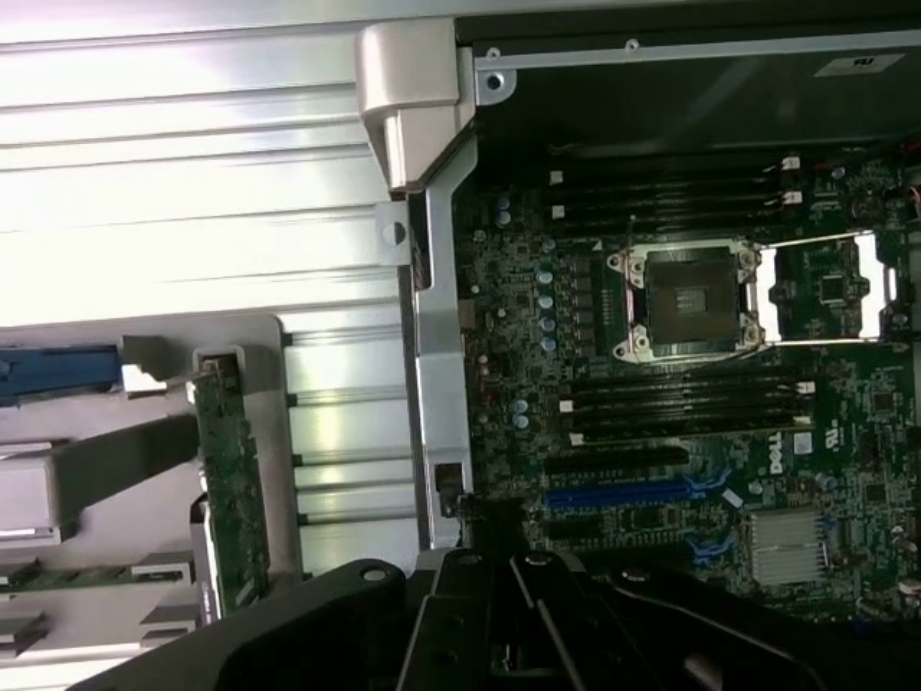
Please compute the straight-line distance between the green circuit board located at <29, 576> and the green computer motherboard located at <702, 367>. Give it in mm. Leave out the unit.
444
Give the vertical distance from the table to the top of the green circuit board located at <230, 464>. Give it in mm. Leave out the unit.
79
